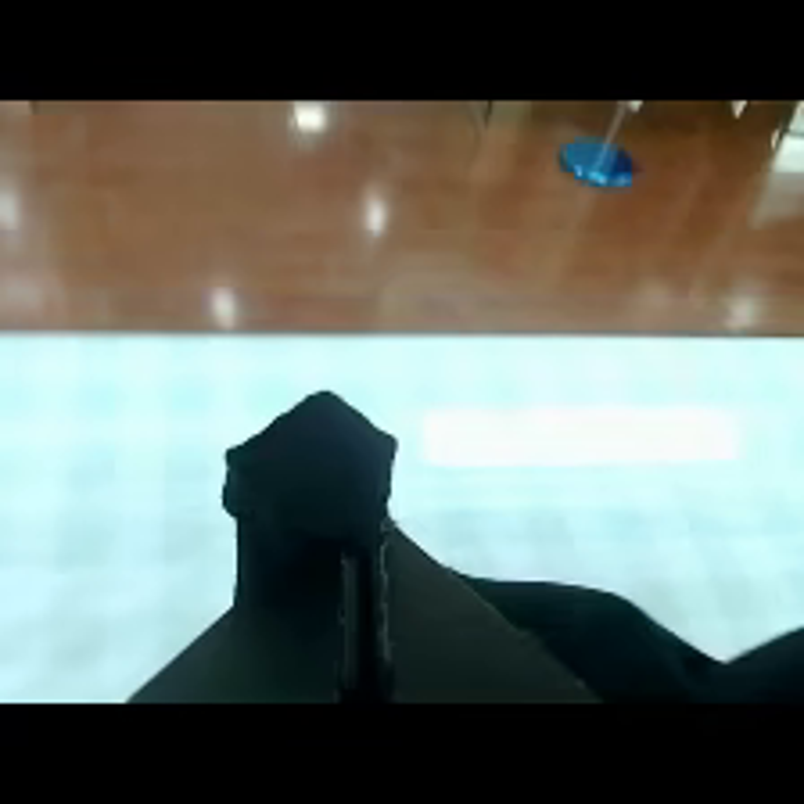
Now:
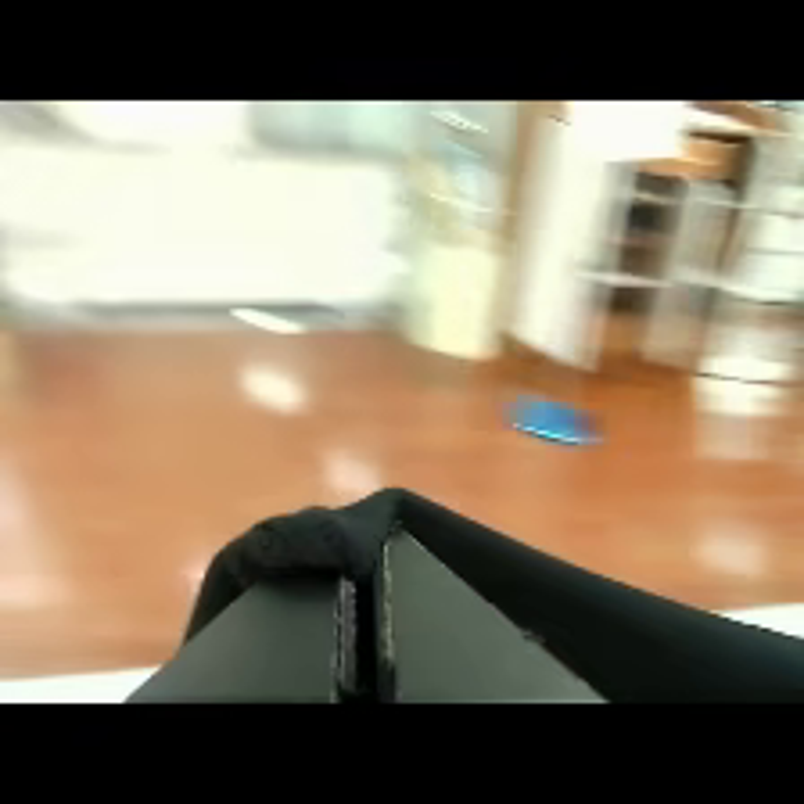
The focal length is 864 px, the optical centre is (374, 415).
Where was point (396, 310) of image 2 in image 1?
out of view
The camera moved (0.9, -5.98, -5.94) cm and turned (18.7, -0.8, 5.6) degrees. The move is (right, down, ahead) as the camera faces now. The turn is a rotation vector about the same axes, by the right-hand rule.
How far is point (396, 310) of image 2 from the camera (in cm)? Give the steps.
Same point in image 1: out of view, so can't triangulate
Depth ≈ 160.8 cm
